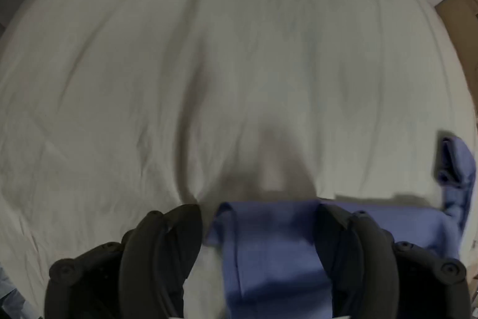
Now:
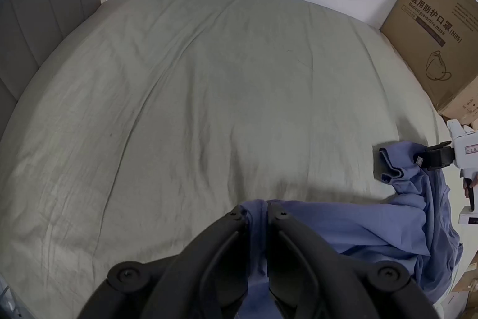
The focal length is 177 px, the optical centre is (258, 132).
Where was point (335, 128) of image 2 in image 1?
[397, 80]
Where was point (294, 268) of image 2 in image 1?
on the gripper
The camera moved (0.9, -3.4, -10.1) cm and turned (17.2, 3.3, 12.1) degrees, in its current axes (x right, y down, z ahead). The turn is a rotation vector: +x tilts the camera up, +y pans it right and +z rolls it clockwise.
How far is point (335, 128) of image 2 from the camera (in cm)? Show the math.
In image 1: (397, 80)
Lens distortion: too large to triangulate
Estimated depth ≈ 28.4 cm
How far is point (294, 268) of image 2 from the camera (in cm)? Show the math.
In image 1: it moves with the camera, so can't triangulate
Estimated depth ≈ 6.3 cm
